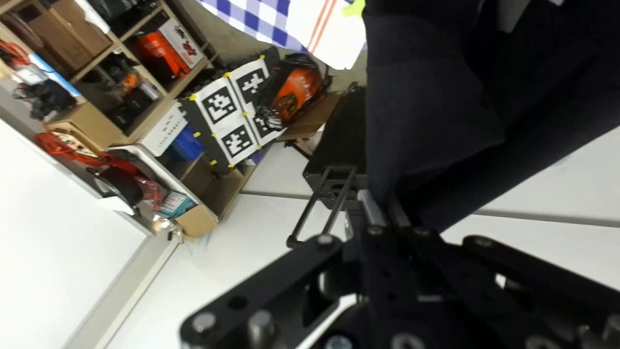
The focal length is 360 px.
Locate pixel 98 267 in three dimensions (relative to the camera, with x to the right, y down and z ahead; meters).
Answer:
(-1.201, 0.526, 2.019)

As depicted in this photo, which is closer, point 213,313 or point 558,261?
point 213,313

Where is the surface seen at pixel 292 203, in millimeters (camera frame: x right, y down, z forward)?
(-96, 160, 1954)

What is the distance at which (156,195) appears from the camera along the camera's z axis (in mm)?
1912

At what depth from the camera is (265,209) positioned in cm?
203.6

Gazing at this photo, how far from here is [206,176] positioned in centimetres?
224.9

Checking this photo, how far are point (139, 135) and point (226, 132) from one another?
492 millimetres

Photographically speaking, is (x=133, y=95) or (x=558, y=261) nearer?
(x=558, y=261)

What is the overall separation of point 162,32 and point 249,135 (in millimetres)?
736

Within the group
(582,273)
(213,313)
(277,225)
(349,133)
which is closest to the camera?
(213,313)

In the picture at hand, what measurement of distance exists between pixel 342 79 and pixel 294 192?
2.308 ft

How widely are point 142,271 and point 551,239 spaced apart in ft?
6.916

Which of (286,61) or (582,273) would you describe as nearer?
(582,273)

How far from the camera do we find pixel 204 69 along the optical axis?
2.170 m

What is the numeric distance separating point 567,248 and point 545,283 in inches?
51.32

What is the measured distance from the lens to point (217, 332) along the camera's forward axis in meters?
0.082

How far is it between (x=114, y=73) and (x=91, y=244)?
0.947 metres

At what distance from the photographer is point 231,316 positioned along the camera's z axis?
0.087m

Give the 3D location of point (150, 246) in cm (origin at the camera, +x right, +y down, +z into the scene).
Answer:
(-99.5, 45.0, 221.6)

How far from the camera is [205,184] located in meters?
2.244

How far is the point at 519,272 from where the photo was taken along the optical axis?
107mm

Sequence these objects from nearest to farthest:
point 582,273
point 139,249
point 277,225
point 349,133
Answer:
point 582,273 < point 349,133 < point 277,225 < point 139,249

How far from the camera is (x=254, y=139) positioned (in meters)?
2.254
